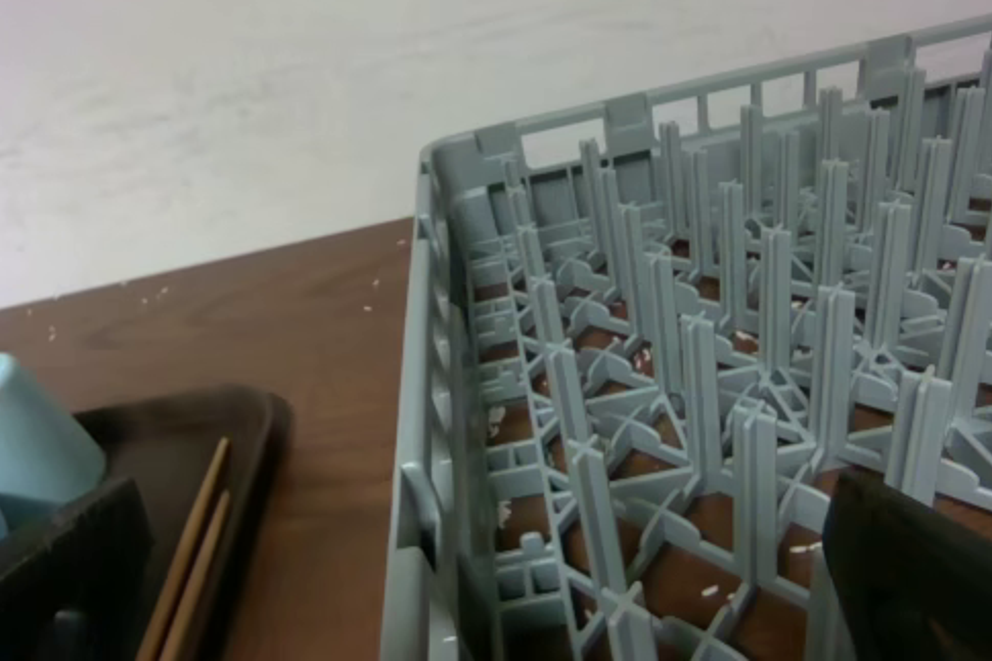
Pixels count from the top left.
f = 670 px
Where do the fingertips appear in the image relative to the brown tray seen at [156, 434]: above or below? In the image, the fingertips are below the brown tray seen at [156, 434].
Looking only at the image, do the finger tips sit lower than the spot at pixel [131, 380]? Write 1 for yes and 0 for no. 1.
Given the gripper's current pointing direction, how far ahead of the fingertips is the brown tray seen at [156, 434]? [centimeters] That'd be 25.9 centimeters.
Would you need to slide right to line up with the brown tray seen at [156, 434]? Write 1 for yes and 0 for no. 0
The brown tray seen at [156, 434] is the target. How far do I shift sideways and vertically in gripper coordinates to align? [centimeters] Shift 20.6 centimeters to the left and 17.9 centimeters down.
